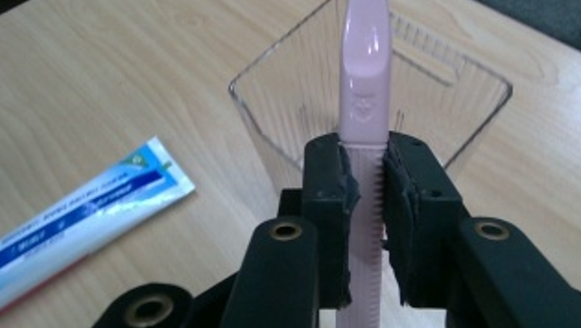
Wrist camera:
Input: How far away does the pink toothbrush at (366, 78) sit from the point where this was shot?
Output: 3.4 inches or so.
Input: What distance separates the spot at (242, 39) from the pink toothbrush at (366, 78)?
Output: About 12.2 inches, straight-line.
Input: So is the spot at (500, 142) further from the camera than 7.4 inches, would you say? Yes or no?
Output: yes
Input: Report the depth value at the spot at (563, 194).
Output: Approximately 10.3 inches.
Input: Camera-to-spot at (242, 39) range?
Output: 14.7 inches from the camera.
